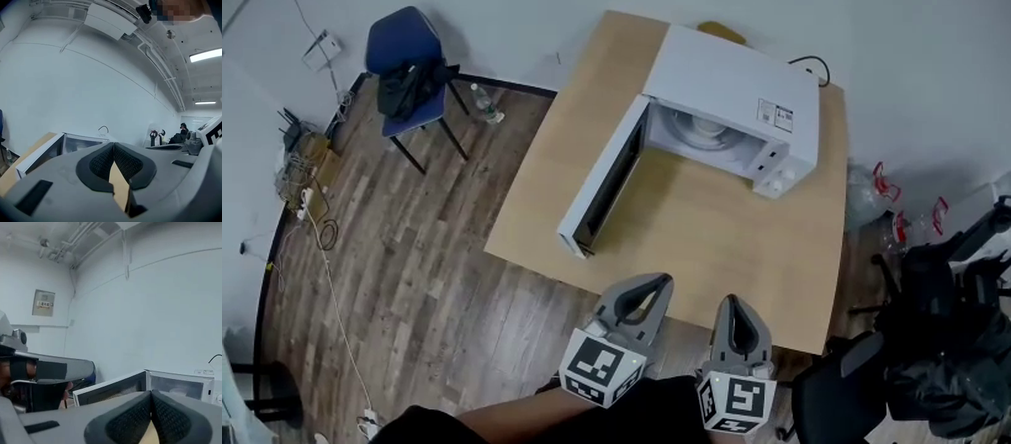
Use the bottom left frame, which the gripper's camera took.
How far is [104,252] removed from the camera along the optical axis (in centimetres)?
182.8

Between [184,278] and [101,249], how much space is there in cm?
185.6

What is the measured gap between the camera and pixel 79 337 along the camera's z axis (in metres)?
2.140

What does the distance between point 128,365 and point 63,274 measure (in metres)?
2.510

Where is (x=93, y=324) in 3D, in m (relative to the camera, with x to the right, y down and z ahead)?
(-0.297, -0.135, 1.815)

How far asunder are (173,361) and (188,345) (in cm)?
21.5

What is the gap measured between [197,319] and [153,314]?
45.4 centimetres

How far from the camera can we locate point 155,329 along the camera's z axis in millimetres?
983

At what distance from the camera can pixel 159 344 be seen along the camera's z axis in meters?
0.946

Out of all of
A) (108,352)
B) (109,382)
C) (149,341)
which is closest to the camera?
(109,382)

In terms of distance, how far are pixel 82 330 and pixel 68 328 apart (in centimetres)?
58.1

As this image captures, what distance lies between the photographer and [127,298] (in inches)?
51.41

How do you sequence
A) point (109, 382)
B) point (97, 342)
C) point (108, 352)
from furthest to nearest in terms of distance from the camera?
point (97, 342)
point (108, 352)
point (109, 382)

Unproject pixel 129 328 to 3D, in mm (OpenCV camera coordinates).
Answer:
(216, -50, 1238)

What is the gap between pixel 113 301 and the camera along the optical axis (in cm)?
148.0

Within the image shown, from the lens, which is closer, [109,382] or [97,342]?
[109,382]

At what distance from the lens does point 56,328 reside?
2345 mm

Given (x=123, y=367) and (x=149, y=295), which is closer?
(x=149, y=295)

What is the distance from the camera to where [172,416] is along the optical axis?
0.059 metres

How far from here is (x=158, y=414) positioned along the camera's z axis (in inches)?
3.09

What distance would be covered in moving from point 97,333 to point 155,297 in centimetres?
105.1

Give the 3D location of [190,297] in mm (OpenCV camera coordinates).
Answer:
(690, -351, 732)

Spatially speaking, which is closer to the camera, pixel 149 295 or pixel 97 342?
pixel 149 295
